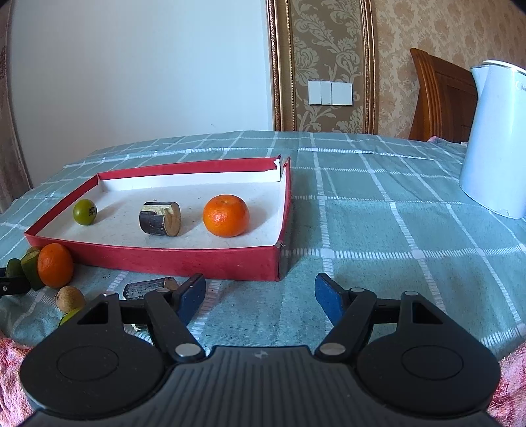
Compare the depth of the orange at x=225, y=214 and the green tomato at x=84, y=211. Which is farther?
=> green tomato
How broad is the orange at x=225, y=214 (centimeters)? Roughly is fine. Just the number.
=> 4
